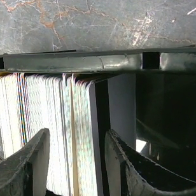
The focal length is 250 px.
Input: Tell me the distance between the camera and point (128, 82).
(A) 7 inches
(B) 1 inch
(C) 2 inches
(D) 3 inches
Output: (A) 7 inches
Input: Compared with point (9, 133), is point (165, 66) farther from the camera?
(A) No
(B) Yes
Output: (A) No
Input: So how far is point (165, 66) from point (128, 82)?
(A) 3 inches
(B) 5 inches
(C) 8 inches
Output: (A) 3 inches
Input: Find the depth of the black tray near (118, 61).
(A) 7 inches
(B) 4 inches
Output: (B) 4 inches
